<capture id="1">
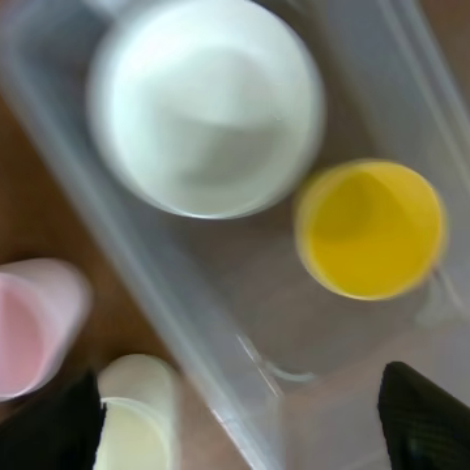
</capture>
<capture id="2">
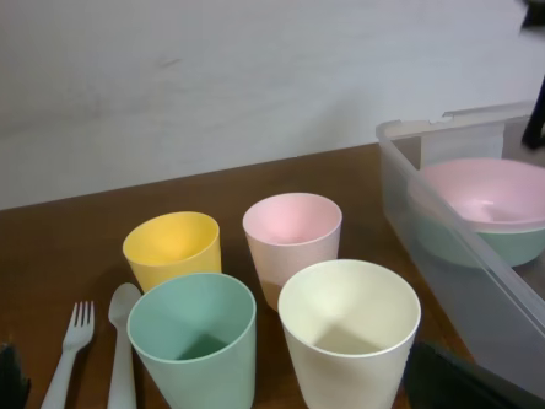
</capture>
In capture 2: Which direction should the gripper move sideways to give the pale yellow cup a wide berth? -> Right
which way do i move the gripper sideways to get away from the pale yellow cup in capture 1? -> Left
